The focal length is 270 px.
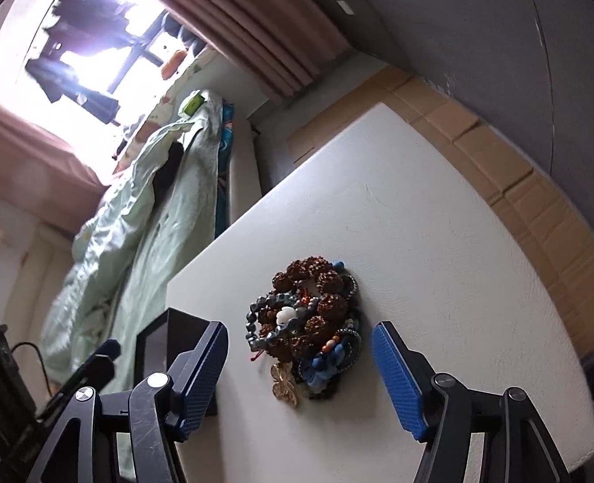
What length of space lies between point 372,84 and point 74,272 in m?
1.860

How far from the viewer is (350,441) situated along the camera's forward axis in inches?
5.51

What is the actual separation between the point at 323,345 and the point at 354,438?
0.069 m

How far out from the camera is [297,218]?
0.278 meters

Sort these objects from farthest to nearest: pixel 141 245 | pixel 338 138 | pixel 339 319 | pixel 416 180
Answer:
pixel 141 245, pixel 338 138, pixel 416 180, pixel 339 319

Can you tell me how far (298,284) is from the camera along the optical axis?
224 millimetres

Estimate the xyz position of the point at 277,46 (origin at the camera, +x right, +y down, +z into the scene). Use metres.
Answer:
(-0.105, -1.067, 1.202)

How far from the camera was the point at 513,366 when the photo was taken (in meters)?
0.098

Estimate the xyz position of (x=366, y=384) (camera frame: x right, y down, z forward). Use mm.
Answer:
(45, 93, 156)

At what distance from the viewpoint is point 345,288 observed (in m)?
0.197

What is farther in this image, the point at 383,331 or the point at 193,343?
the point at 193,343

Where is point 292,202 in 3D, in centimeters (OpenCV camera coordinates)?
(-0.5, -4.3, 29.6)

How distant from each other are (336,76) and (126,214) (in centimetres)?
130.9

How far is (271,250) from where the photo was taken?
0.930 ft

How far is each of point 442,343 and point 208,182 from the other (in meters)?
0.754

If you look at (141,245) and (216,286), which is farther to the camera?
(141,245)

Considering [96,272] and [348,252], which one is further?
[96,272]

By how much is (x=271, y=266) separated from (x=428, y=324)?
16.6cm

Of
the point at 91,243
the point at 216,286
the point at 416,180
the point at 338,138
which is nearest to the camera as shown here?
the point at 416,180

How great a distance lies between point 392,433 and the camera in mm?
126

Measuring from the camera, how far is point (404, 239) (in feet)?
0.606

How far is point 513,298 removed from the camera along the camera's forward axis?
4.49 inches

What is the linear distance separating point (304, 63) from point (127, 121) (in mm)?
1680
